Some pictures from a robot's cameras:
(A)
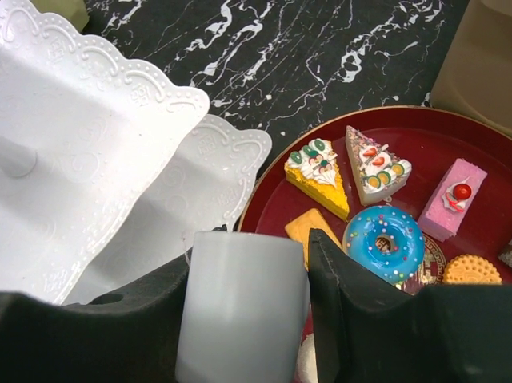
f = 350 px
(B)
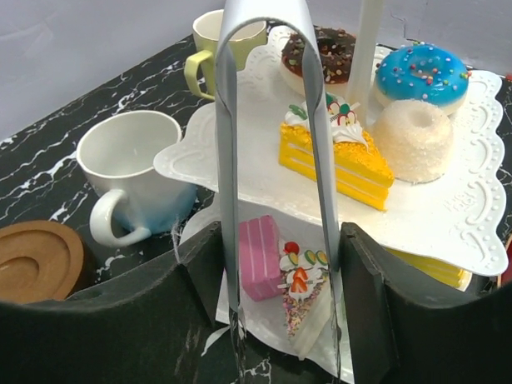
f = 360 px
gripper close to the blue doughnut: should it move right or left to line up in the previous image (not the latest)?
Right.
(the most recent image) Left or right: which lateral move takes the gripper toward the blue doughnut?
Right.
